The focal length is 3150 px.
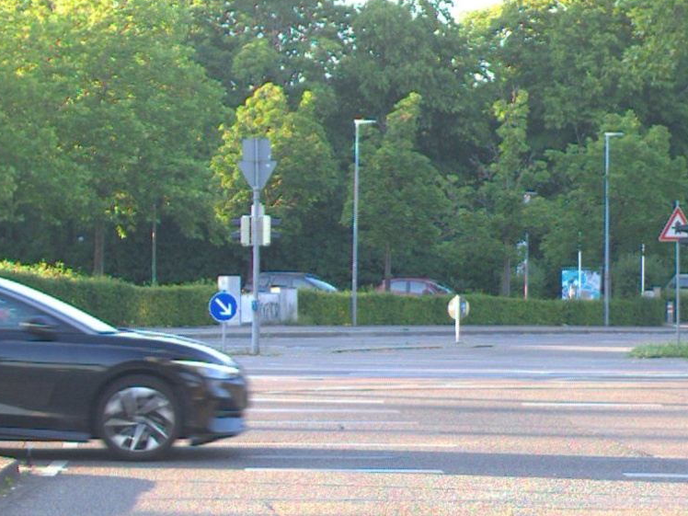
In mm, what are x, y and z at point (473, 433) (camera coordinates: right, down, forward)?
(1218, 1640, 29653)

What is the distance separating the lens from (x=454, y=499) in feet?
74.5

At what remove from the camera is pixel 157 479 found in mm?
24134

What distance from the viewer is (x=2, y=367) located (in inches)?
1020

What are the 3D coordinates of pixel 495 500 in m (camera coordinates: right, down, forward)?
(1.09, 1.74, 22.69)

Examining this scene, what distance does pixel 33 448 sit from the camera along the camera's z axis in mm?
26941

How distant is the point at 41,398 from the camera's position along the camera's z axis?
85.5 feet

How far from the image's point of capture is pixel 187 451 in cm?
2721

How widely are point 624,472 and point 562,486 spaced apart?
150 cm

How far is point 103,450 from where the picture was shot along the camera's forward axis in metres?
26.0

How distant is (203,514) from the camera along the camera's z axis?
20.8 meters

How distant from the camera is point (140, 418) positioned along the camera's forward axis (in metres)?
26.0

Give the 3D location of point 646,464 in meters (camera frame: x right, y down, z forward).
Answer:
(2.55, 1.73, 26.50)
